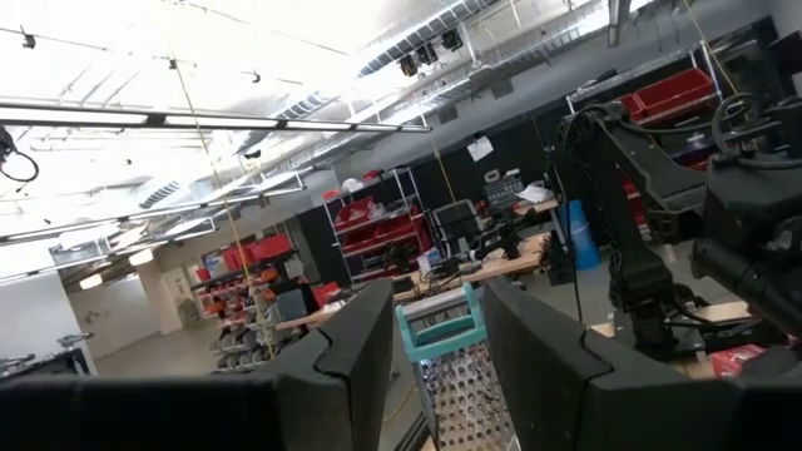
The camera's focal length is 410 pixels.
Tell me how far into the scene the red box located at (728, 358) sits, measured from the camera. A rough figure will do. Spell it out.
Thirty-nine centimetres

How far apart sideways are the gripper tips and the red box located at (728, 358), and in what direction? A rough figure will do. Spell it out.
Thirty centimetres right

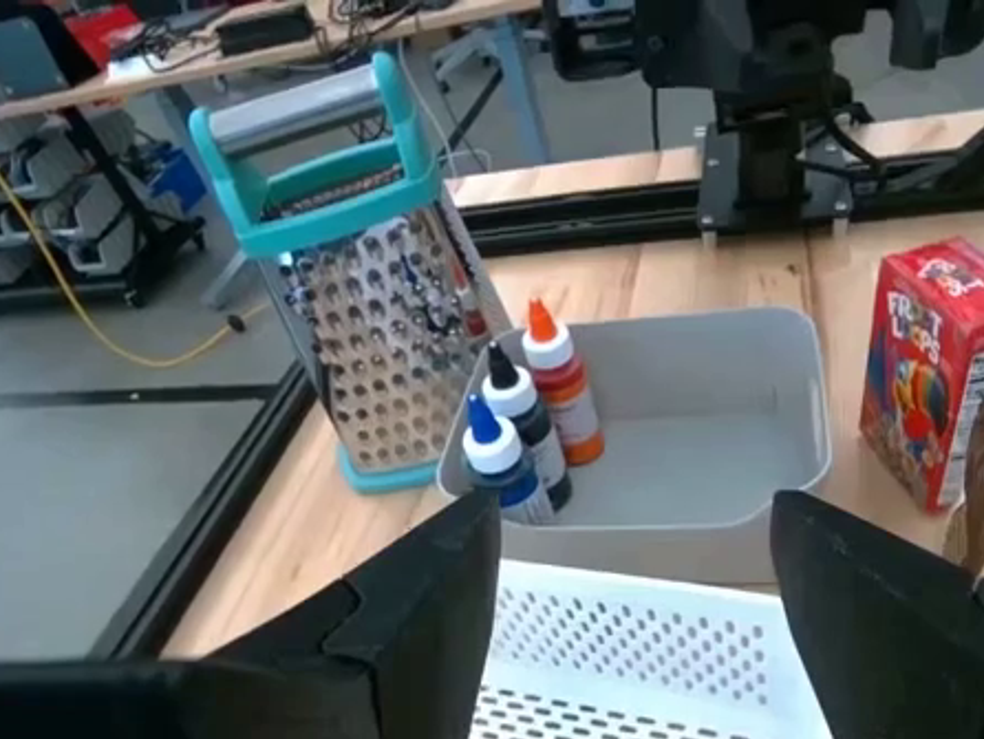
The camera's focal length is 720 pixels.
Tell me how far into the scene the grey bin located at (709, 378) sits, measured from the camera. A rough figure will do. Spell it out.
Forty-five centimetres

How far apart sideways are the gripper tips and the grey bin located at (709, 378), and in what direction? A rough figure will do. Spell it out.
Seven centimetres right

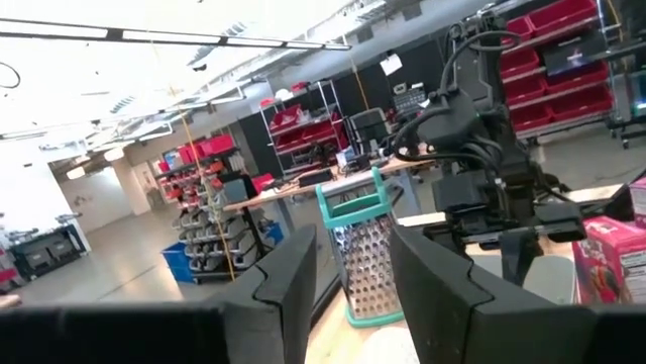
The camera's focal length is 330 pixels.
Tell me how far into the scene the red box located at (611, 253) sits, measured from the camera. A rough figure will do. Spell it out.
Thirty-five centimetres

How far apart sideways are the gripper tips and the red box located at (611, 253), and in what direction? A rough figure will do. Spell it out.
Thirty centimetres right

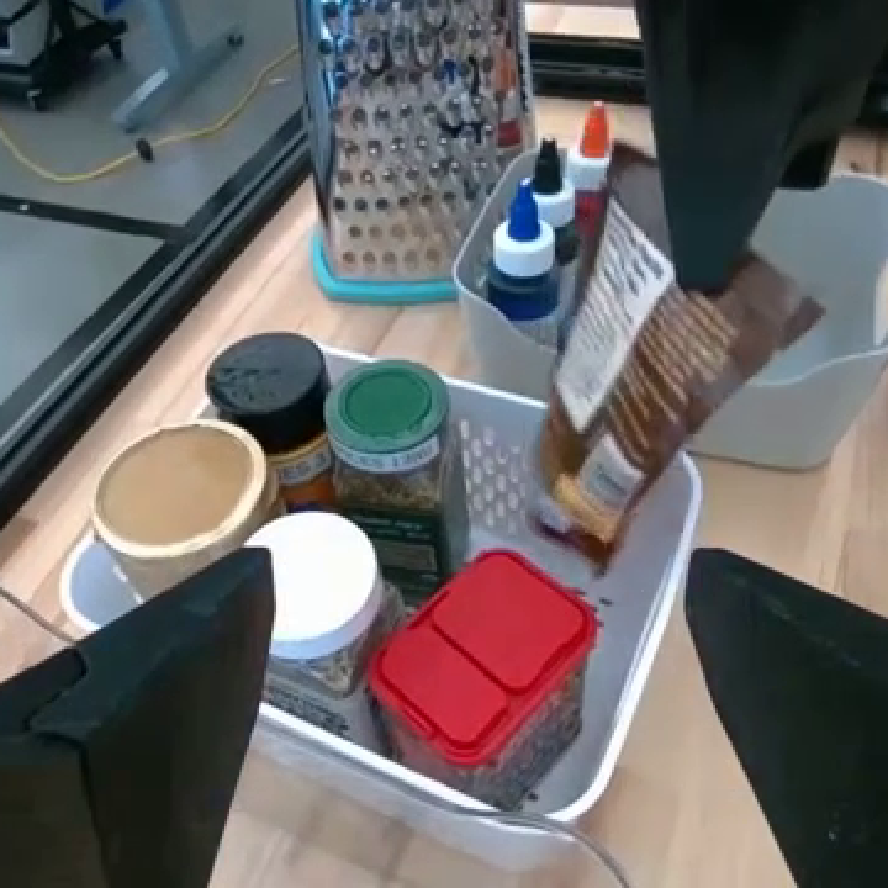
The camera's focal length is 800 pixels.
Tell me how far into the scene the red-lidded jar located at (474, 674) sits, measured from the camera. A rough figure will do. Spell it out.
Twenty-four centimetres

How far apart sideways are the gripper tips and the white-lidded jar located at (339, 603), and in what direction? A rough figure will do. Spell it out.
Three centimetres left

